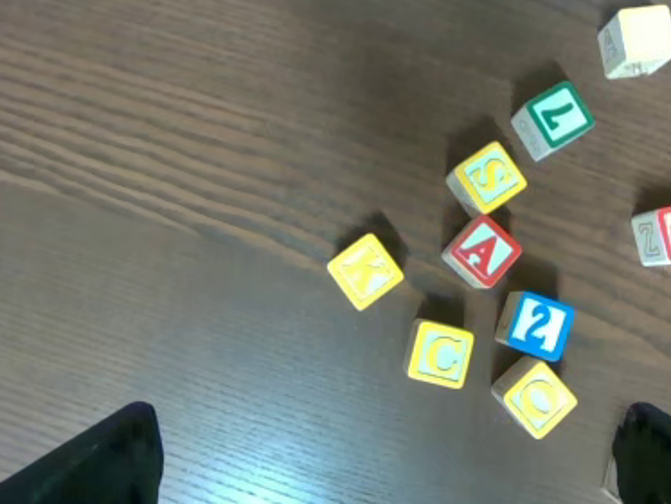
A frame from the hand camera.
Of pixel column 614, row 231 and pixel column 65, row 472, which is a longer way from the camera?
=> Pixel column 614, row 231
What is the depth value of pixel column 403, row 411?
=> 33.0 centimetres
From this vantage point, how far off is pixel column 572, row 389?
=> 32.8 centimetres
If you measured straight from pixel column 650, row 231 to pixel column 403, row 411 with a ruler, what would you get?
=> 17.1 centimetres
